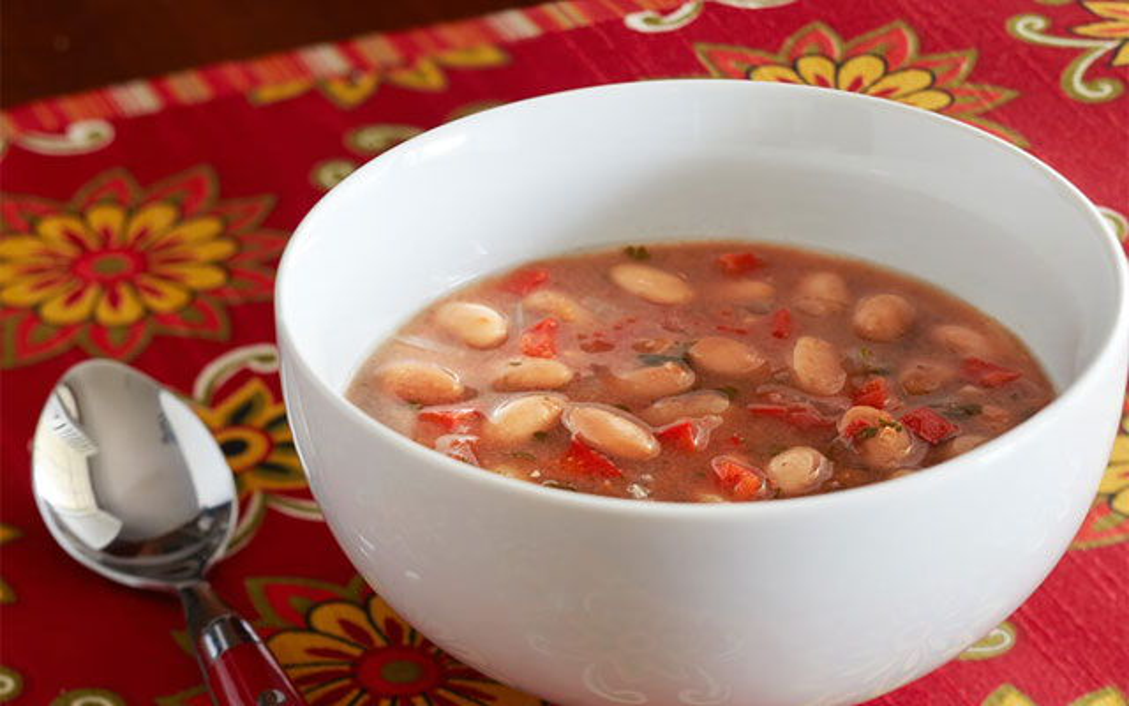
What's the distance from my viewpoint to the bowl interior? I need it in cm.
About 45.2 cm
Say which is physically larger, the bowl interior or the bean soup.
The bowl interior
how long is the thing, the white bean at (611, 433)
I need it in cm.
About 1.7 cm
